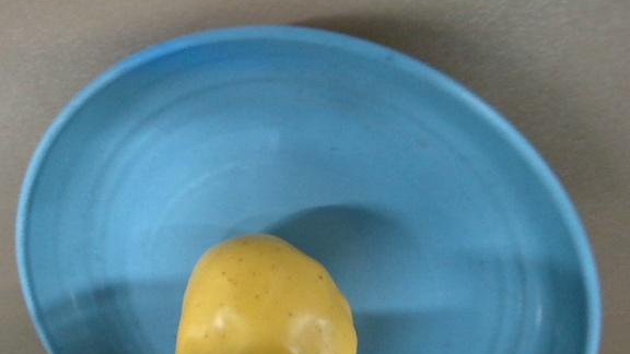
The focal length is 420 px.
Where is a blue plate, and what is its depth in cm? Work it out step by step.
Pixel: (319, 139)
Edge pixels: (20, 202), (593, 271)
Span in pixels = sqrt((593 - 20)^2 + (271 - 202)^2) = 577 px
Real span: about 18.2 cm
Distance from the camera = focal length * real span / span in pixels = 420 * 18.2 / 577 = 13.2 cm
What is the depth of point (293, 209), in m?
0.147
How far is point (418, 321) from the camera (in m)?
0.151
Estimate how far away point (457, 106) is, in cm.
11.4
